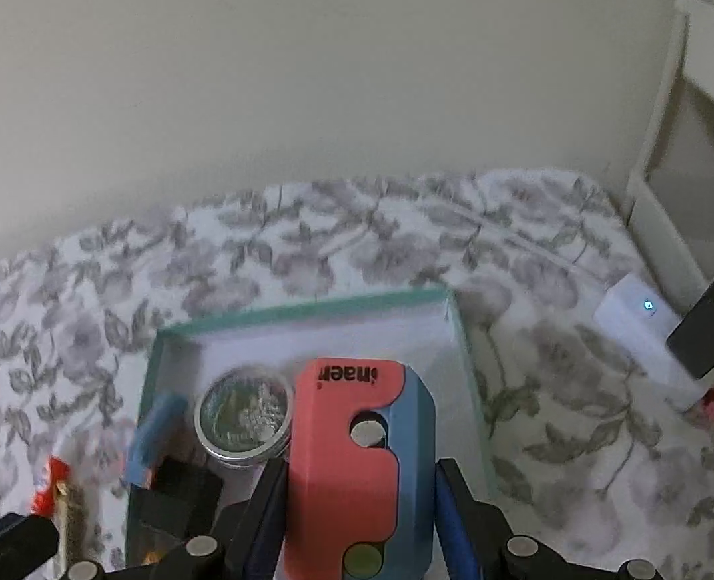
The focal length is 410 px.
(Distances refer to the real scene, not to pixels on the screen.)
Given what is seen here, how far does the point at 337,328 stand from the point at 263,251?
0.123 metres

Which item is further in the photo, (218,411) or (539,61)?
(539,61)

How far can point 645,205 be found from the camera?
0.417 meters

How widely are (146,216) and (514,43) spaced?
18.10 inches

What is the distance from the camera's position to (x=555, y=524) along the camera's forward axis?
0.674 feet

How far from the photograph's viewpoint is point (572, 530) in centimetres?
20.1

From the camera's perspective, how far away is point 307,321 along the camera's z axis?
31.0cm

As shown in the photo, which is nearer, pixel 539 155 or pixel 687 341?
pixel 687 341

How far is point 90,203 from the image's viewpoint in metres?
0.461

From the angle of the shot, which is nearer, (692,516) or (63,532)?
(692,516)

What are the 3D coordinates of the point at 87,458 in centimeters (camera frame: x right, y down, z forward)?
(-22.5, 12.9, 26.5)

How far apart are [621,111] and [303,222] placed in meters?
0.396

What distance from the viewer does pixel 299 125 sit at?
1.373 feet

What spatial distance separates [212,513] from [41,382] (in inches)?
10.16

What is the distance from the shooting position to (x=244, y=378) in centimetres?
26.0

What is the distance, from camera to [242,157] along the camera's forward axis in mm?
441

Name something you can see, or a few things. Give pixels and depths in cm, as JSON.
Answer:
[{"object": "tray", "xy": [309, 308], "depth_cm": 30.3}]

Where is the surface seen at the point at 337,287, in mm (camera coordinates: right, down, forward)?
(-16, -2, 345)
